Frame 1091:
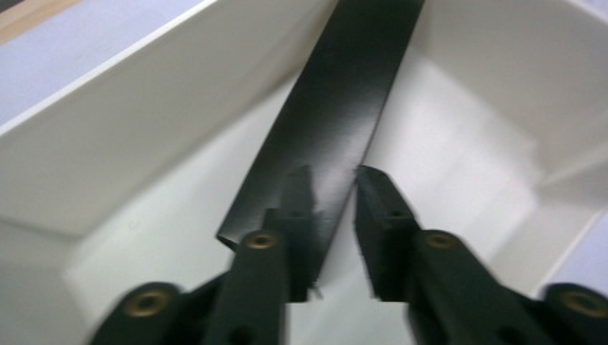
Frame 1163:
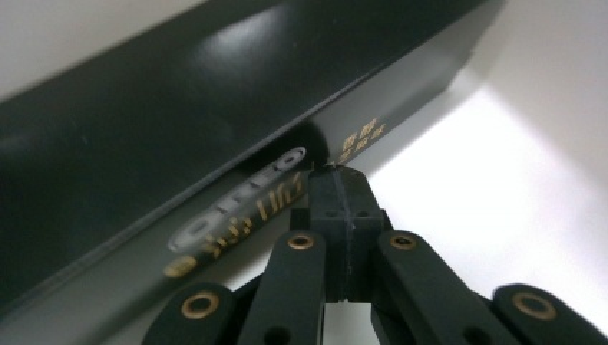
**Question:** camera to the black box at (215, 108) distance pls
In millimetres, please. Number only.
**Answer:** 100

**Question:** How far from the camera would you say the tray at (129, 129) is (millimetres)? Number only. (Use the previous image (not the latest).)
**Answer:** 174

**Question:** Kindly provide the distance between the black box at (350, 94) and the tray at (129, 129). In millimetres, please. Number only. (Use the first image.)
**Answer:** 123

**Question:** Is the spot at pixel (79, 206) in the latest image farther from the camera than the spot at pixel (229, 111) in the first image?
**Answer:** No

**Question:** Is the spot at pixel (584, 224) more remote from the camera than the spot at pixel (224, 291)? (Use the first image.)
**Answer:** Yes

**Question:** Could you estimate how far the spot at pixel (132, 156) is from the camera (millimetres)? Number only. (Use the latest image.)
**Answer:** 94

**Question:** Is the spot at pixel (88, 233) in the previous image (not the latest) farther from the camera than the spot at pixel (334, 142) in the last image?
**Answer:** Yes

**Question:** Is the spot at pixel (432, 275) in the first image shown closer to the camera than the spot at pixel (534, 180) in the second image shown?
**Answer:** Yes

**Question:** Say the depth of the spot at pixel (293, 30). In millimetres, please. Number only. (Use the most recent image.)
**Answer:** 94

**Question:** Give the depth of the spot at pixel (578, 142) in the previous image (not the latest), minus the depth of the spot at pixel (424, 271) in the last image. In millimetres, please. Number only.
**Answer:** 107

